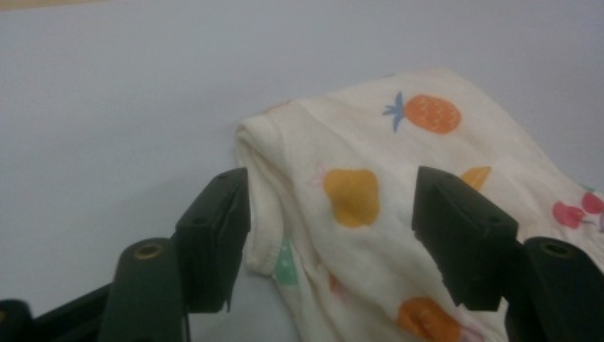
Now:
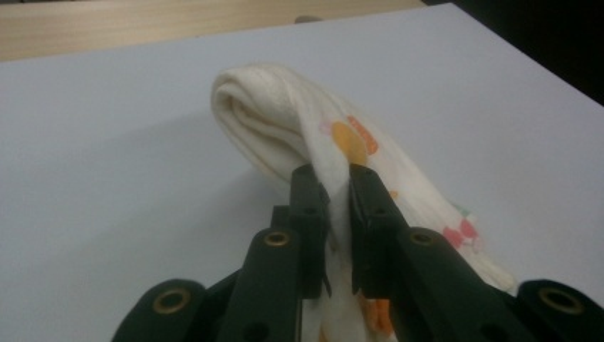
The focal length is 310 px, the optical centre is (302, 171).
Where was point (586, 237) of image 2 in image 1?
out of view
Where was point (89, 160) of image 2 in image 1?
[145, 110]
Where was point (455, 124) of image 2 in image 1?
[549, 94]
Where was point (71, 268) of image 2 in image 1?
[128, 220]
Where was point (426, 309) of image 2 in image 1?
on the gripper
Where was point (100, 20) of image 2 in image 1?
out of view
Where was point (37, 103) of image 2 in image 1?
[97, 49]
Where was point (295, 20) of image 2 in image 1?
out of view
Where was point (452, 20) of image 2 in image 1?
out of view
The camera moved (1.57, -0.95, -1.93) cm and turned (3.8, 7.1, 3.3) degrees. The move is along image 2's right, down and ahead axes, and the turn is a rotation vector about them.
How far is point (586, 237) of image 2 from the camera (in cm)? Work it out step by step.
Match in image 1: out of view, so can't triangulate
Depth by eye ~ 22.8 cm
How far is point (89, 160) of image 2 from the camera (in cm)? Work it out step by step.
Match in image 1: (145, 110)
Lens distortion: small
Without the rotation = (145, 110) rotated by (-3.8, -7.1, -3.3) degrees = (92, 138)
Disparity in y = 138 - 160 = -22 px
Pixels from centre = 138 - 171 = -33 px
Depth = (focal length * move down - pixels from centre * move ahead) / disparity = (310 * (-0.95) - (-33) * (-1.93)) / (-22) = (-294.5 - 63.69) / (-22) = -358.19 / (-22) = 16.3 cm
